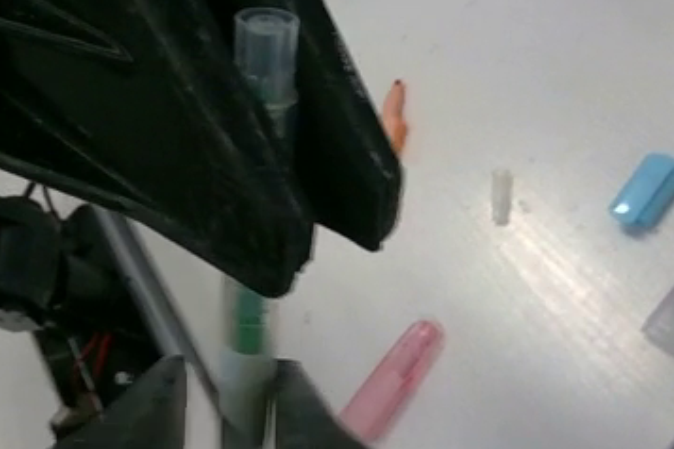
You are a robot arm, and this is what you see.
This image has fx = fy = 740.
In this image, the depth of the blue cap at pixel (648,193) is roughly 0.40m.
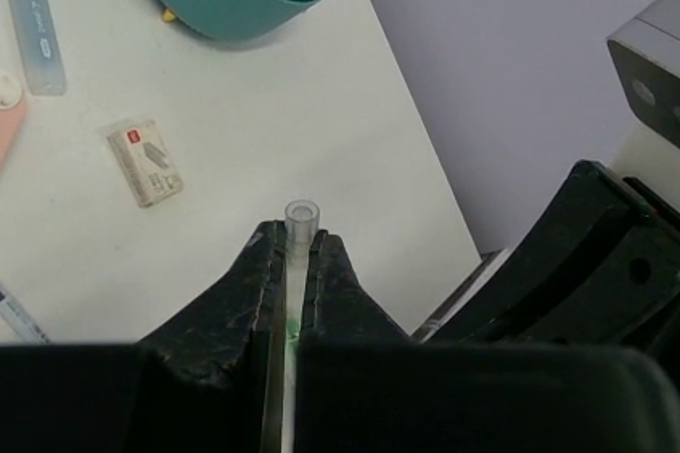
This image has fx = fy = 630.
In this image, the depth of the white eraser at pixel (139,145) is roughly 0.43m.
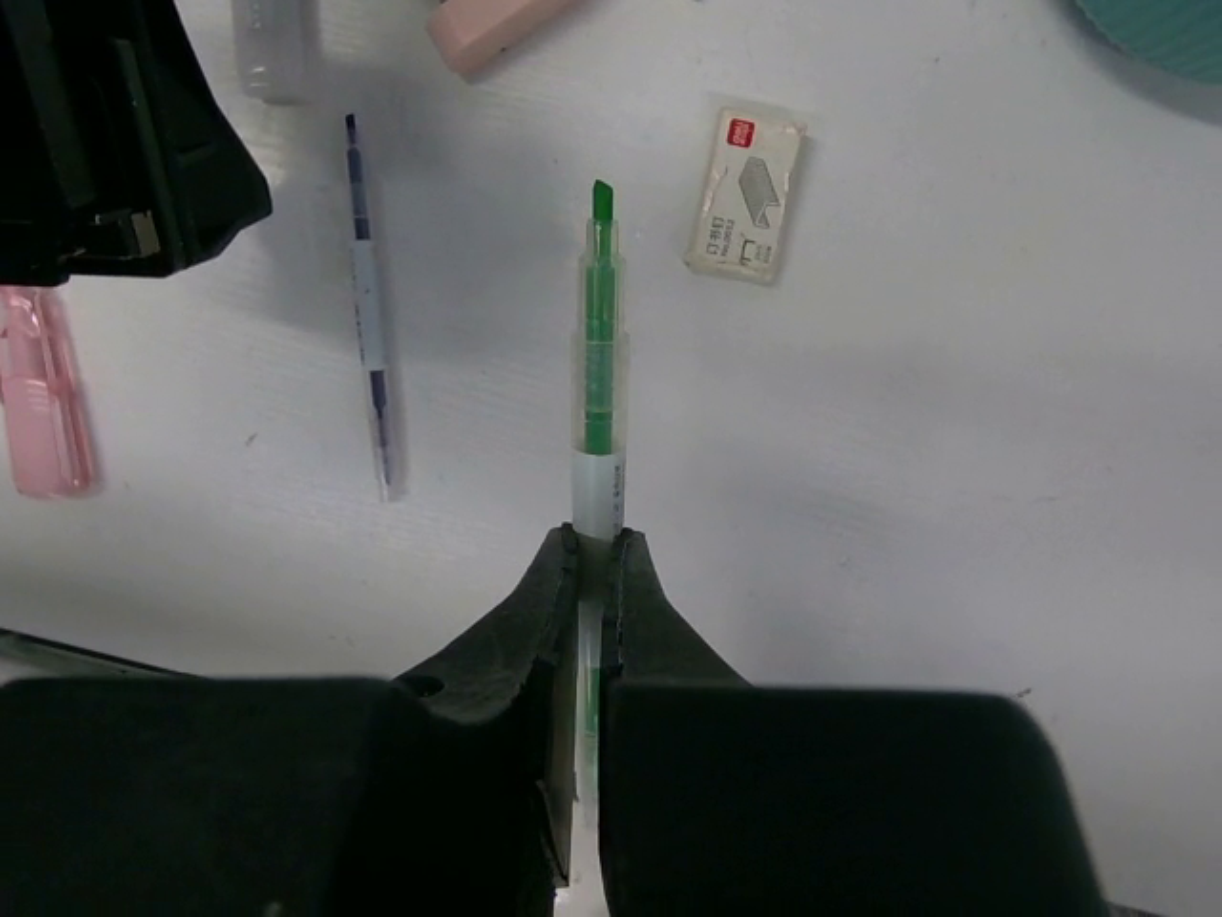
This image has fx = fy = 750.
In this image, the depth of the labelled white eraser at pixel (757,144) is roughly 0.26m.
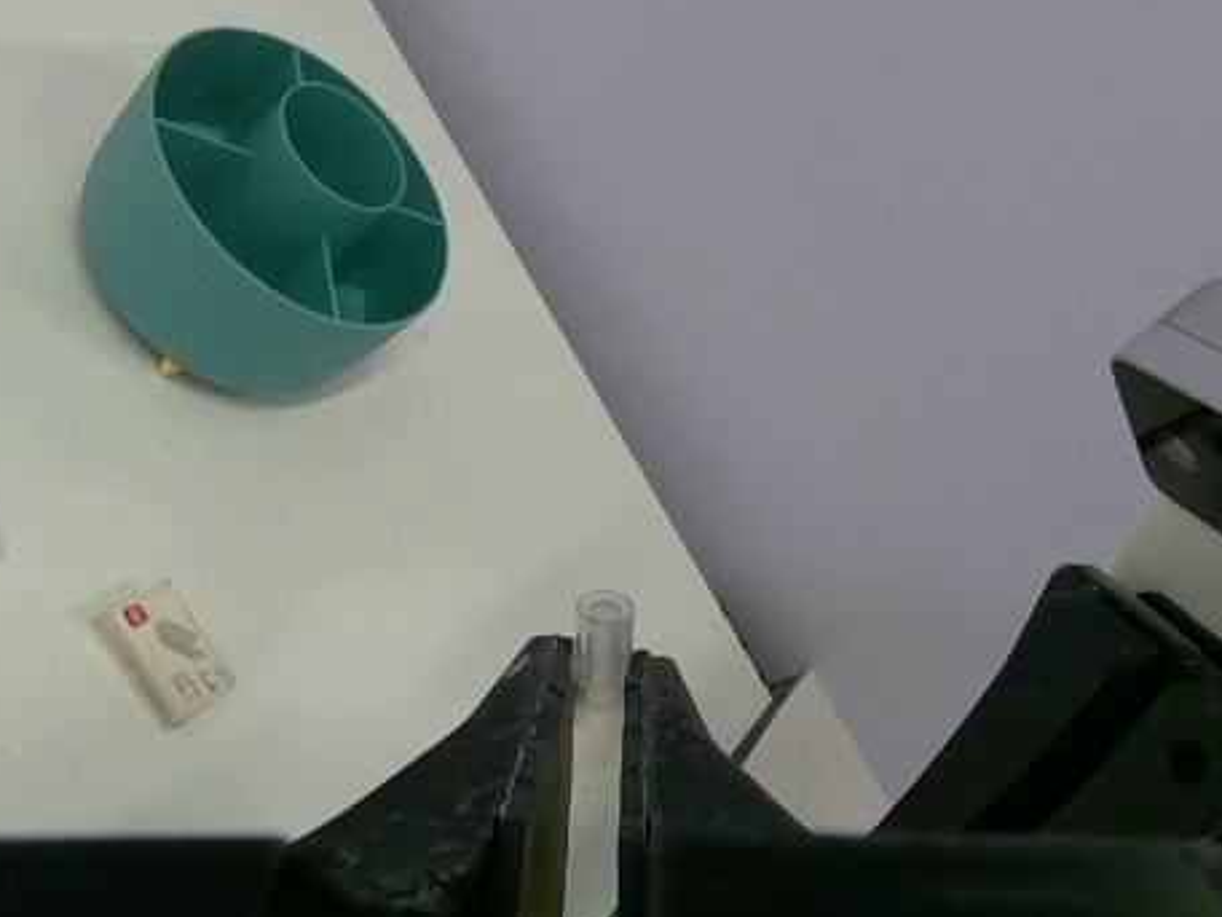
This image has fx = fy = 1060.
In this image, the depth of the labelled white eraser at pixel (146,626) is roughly 0.42m.
